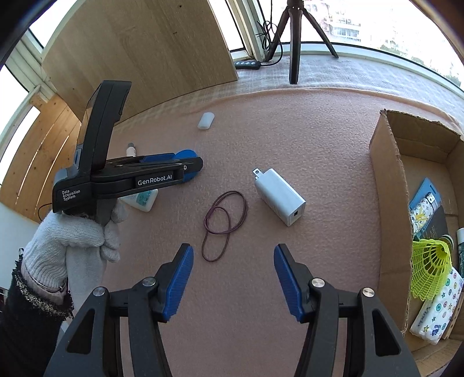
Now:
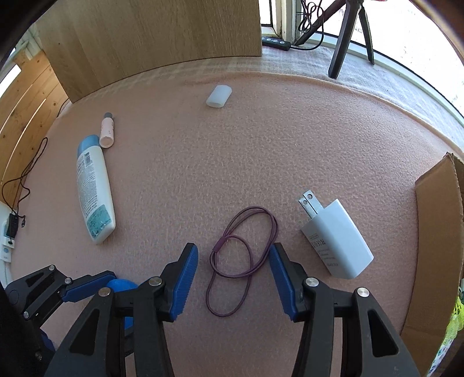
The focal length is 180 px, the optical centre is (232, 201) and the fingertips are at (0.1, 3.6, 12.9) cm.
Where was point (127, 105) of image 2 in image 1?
[143, 136]
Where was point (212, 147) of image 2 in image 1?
[203, 156]
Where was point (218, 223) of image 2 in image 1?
[208, 201]
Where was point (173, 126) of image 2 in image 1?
[177, 147]
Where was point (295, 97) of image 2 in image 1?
[259, 108]
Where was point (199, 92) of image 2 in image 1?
[194, 120]
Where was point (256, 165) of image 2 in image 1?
[231, 162]
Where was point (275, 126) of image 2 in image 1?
[243, 134]
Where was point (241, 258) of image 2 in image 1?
[223, 220]
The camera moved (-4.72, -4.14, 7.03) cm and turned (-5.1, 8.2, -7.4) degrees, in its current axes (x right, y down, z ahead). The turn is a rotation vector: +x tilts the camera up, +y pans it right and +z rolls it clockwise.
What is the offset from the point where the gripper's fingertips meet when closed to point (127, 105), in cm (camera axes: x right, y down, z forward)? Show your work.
Match in image 1: (143, 136)
Lens distortion: too large to triangulate
Depth ≈ 22.0 cm
Right of the camera ≈ -16.9 cm
Down from the camera ≈ -15.2 cm
Offset = (right, down, depth) - fingertips = (-16.9, -15.2, 22.0) - (0.1, 3.6, 12.9) = (-17.0, -18.8, 9.1) cm
Is that point where the fingertips would close? no
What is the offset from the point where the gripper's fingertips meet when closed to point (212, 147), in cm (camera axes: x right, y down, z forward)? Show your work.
Match in image 1: (203, 156)
Lens distortion: small
With the camera's turn undone = (203, 156) rotated by (5.1, -8.2, 7.4) degrees = (182, 131)
Parallax in x = 182 - 212 = -30 px
Pixels from centre = 182 - 232 = -50 px
Depth = (focal length * move right - pixels from centre * move ahead) / parallax = (180 * (-4.72) - (-50) * 7.03) / (-30) = (-849.6 - (-351.5)) / (-30) = -498.1 / (-30) = 16.6 cm
Right of the camera ≈ -2.0 cm
Down from the camera ≈ -5.1 cm
Offset = (right, down, depth) - fingertips = (-2.0, -5.1, 16.6) - (0.1, 3.6, 12.9) = (-2.1, -8.7, 3.7) cm
Is that point where the fingertips would close? no
